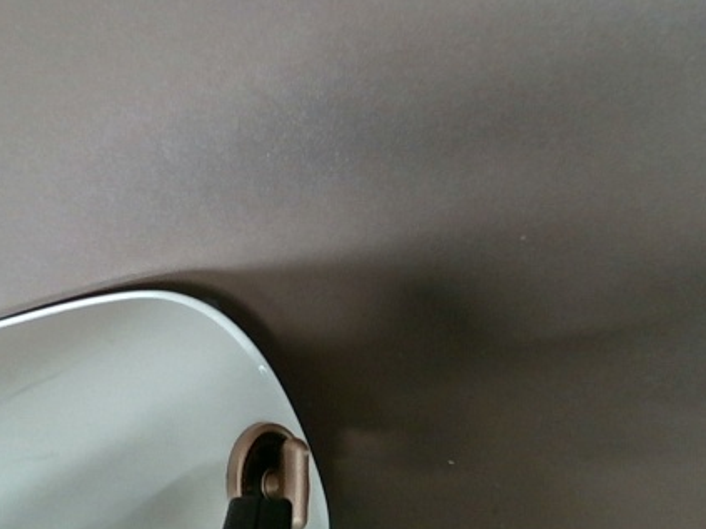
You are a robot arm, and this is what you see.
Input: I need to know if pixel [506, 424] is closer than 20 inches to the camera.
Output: yes
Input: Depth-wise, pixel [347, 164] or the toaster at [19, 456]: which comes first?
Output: the toaster at [19, 456]
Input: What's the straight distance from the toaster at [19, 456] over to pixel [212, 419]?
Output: about 2.3 inches
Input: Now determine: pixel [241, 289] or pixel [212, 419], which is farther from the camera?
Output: pixel [241, 289]
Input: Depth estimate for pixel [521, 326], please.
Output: about 7.9 inches
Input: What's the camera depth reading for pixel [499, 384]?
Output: about 8.2 inches
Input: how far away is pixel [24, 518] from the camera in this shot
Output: about 5.9 inches
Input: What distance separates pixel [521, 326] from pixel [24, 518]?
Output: about 5.8 inches
